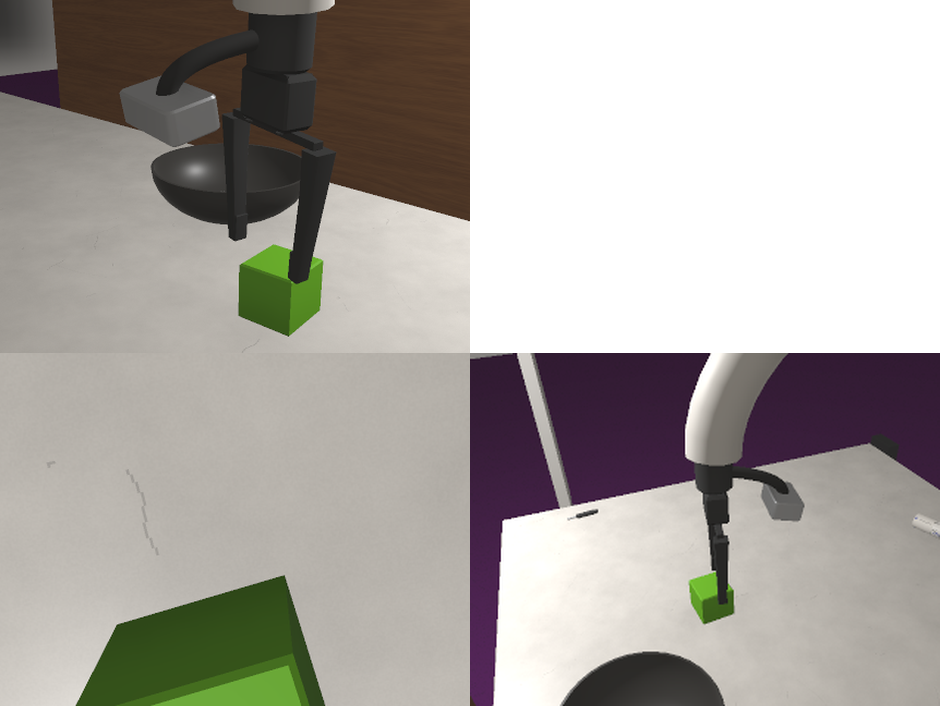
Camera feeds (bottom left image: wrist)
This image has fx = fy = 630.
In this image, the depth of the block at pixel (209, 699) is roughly 13.2 cm.
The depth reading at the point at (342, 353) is 15.7 cm.
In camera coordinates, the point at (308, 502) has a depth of 16.9 cm.
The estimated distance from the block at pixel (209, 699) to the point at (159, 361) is 8.3 cm.
